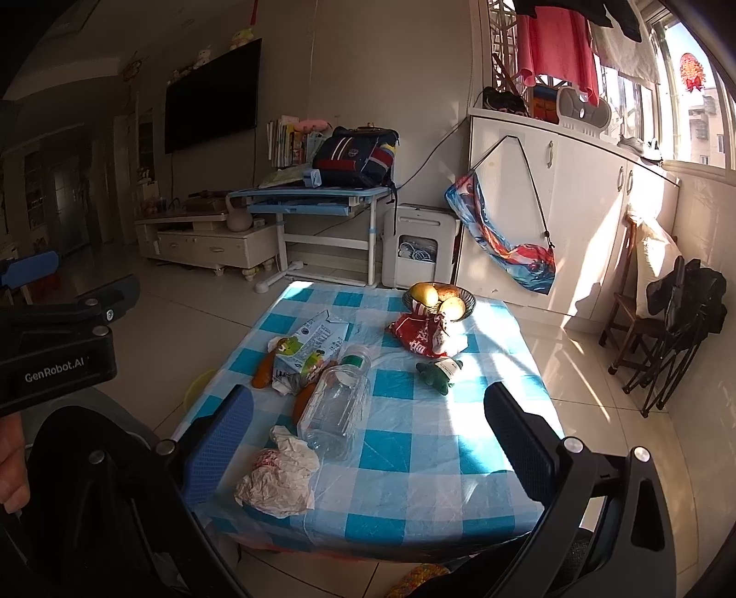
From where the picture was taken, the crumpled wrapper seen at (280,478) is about 21.6 cm away.
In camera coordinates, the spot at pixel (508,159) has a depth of 100.5 cm.
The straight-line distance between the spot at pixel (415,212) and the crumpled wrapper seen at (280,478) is 127.2 cm.
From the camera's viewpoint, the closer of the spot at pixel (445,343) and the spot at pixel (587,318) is the spot at pixel (445,343).
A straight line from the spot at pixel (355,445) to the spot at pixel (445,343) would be 19.6 cm long.
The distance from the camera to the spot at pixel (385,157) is 109.3 cm.
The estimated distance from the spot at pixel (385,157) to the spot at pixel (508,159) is 54.5 cm.
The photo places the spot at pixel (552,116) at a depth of 105.6 cm.
